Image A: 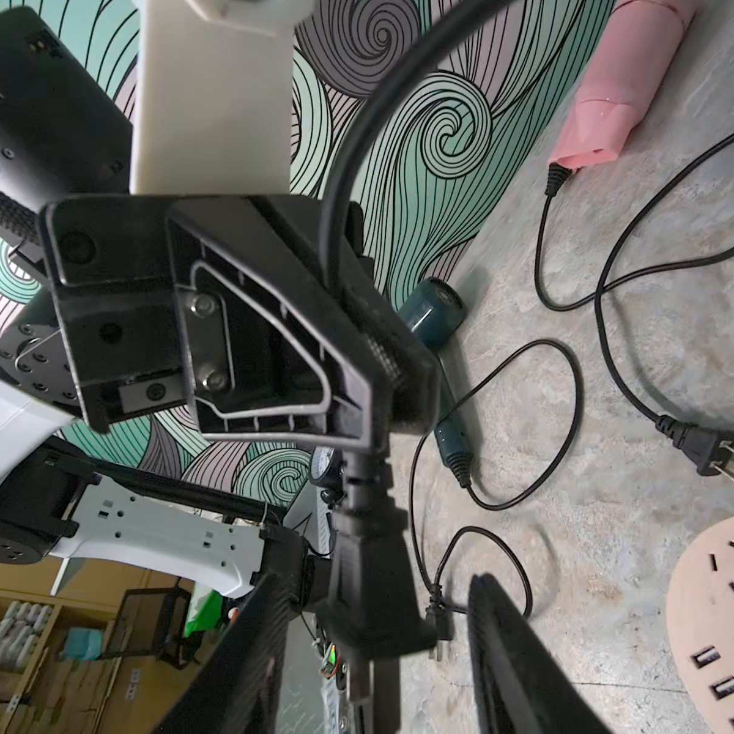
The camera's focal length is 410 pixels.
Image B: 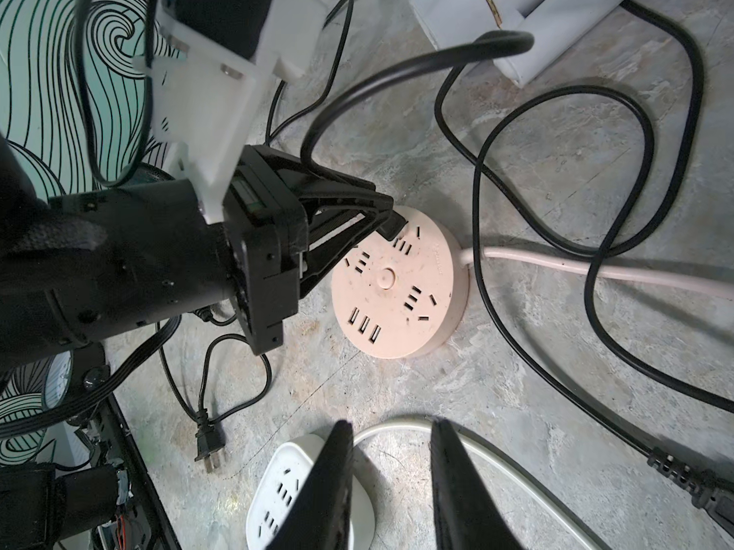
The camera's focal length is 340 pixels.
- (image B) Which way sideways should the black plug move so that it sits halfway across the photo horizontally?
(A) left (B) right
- B
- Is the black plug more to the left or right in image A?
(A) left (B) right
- B
